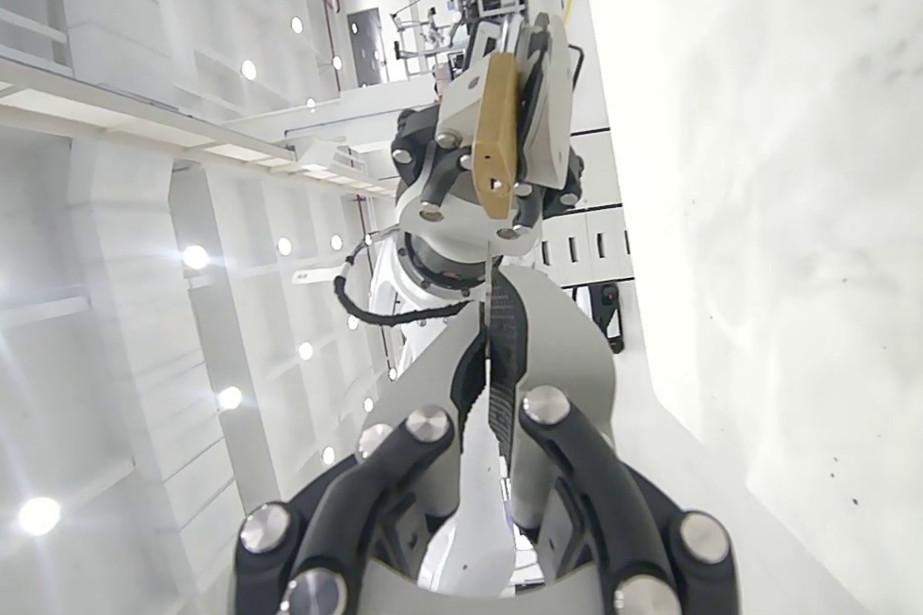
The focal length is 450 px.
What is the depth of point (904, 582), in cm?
21.1
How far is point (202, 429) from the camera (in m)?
4.228
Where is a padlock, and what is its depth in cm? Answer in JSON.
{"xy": [496, 134], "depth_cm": 16.4}
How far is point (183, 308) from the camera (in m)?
4.220
